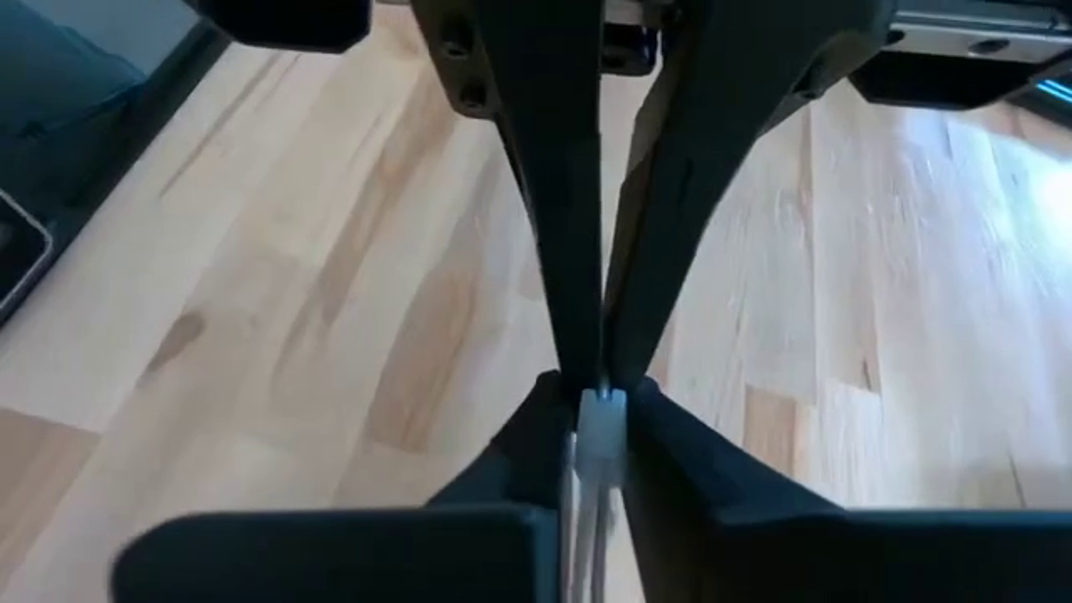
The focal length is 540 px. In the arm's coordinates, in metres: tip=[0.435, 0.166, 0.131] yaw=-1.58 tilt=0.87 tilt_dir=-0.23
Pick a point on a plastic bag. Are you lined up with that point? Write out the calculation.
Plastic bag: at (597, 439)
Spot straight below the gripper: (598, 396)
Gap right in the image ≈ -0.005 m
Gap up in the image ≈ -0.012 m
Image right, in the arm's axes = (cos(yaw), sin(yaw)) = (cos(-1.58), sin(-1.58)) = (-0.009, -1.000)
Image up, in the arm's axes = (-sin(yaw), cos(yaw)) = (1.000, -0.009)
Move = gap right · image right + gap up · image up = -0.005 · (-0.009, -1.000) + (-0.012) · (1.000, -0.009) = (-0.012, 0.005) m
Goal = tip + move = (0.435, 0.166) + (-0.012, 0.005) = (0.423, 0.171) m
Distance to move = √((-0.012)² + 0.005²) = 0.013 m
Lined up (within 0.02 m)? 0.013 < 0.02, so yes
